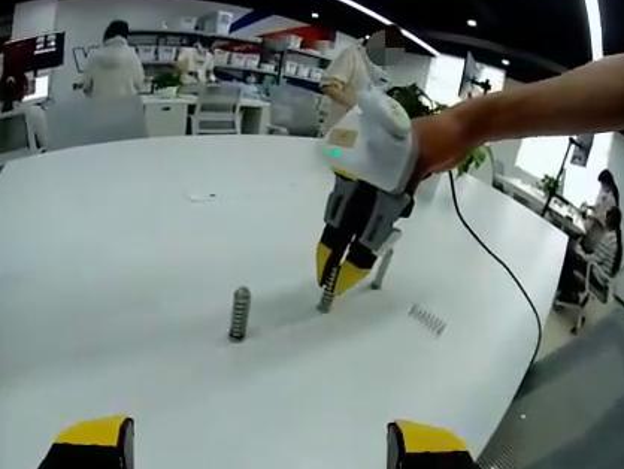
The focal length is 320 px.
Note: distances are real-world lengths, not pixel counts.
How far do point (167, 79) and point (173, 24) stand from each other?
246.9 cm

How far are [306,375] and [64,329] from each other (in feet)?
0.814

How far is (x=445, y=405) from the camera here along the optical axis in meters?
0.268

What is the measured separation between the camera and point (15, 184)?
1.663ft

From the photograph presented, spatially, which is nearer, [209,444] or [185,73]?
[209,444]

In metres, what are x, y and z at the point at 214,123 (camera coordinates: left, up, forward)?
(0.950, 1.158, 2.970)

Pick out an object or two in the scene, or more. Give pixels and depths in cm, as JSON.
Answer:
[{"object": "table", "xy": [97, 250], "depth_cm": 36.1}]

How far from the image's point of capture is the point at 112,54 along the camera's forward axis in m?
1.744

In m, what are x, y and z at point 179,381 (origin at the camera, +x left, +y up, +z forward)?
(0.110, -0.123, 0.228)

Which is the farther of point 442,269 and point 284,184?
point 284,184

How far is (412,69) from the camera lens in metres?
5.756

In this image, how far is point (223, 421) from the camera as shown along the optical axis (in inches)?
8.11

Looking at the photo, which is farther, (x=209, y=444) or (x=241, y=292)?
(x=241, y=292)

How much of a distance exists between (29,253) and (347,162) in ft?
1.430

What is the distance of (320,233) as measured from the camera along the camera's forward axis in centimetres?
54.6

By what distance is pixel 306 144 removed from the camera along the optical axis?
1.314 metres

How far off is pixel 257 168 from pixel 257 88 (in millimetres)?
3481

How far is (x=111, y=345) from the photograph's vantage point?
0.777 ft
